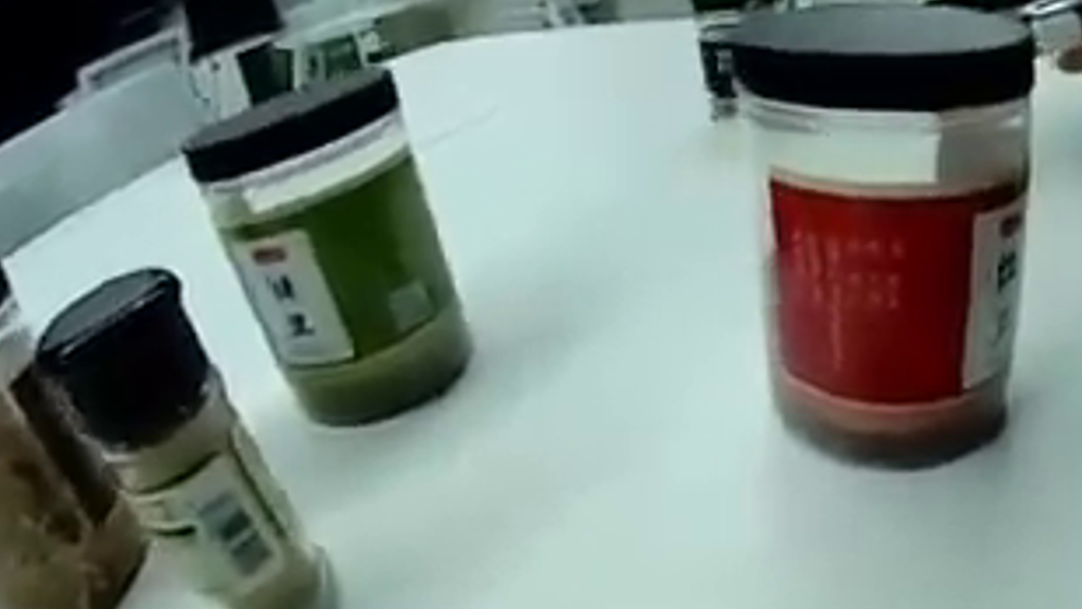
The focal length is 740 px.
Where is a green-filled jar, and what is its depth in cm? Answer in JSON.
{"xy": [309, 180], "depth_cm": 22.8}
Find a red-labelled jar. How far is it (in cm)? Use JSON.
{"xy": [887, 113], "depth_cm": 14.6}
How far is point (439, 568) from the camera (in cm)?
21.1
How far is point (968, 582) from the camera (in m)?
0.163
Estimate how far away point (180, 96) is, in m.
1.028
